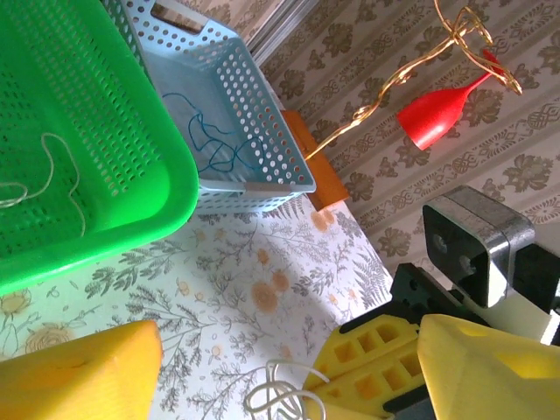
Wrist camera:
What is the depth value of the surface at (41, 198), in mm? Somewhere near 276 mm.
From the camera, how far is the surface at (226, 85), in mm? Its depth is about 546 mm.
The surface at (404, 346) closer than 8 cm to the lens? Nope
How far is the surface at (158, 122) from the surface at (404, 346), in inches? About 10 in apart.
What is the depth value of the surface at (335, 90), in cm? Depth: 73 cm.
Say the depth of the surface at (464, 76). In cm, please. Its depth is about 60 cm.
